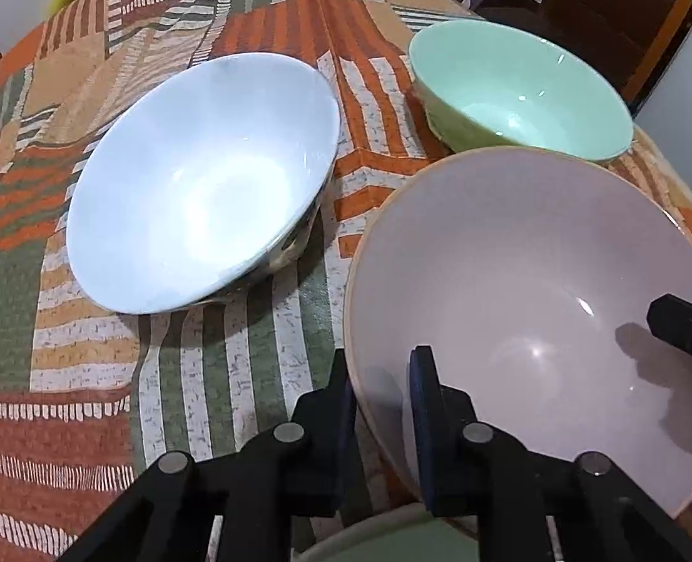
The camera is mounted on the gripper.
How far is the mint green bowl located at x=517, y=95 to the wide pale pink bowl located at x=523, y=295 in cm?
=> 15.9
Compare the depth of the wide pale pink bowl located at x=523, y=295 and the point at x=569, y=535; which is closer to the camera?
=> point at x=569, y=535
How far off is the mint green bowl located at x=517, y=95 from whoever took this picture in cm?
=> 22.7
How much distance separates the camera from the point at x=180, y=413 in cm?
=> 14.8
